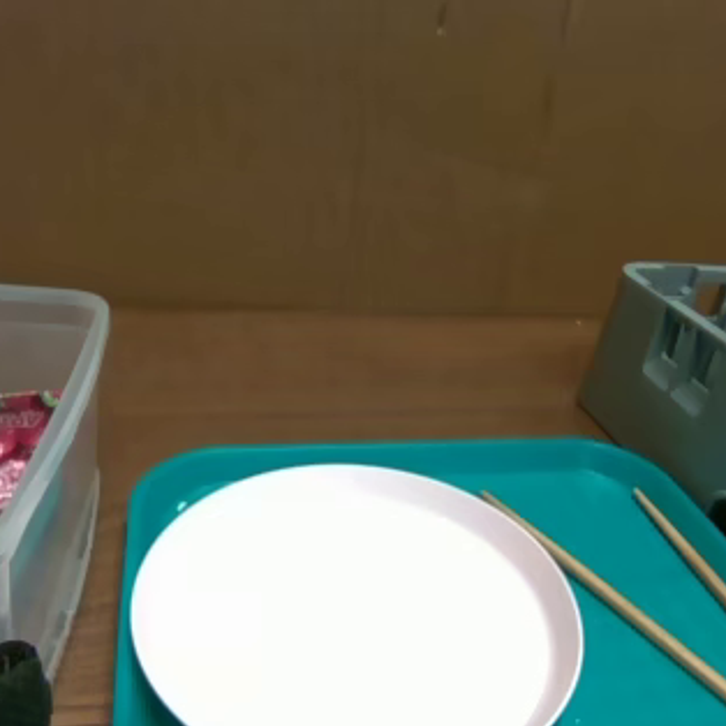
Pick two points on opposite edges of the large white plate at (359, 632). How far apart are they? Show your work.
Real size ≈ 18.4 cm
Edge pixels: (132, 633), (581, 633)
Size in pixels = 581 − 132 = 449 px
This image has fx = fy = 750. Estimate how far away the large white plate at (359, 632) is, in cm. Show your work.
Distance = focal length × real size ÷ size in pixels = 750 × 18.4 ÷ 449 = 30.7 cm
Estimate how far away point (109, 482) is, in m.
0.397
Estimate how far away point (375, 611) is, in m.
0.334
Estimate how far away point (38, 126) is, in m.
0.512
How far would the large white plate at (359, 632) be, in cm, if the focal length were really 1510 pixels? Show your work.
Distance = focal length × real size ÷ size in pixels = 1510 × 18.4 ÷ 449 = 61.9 cm
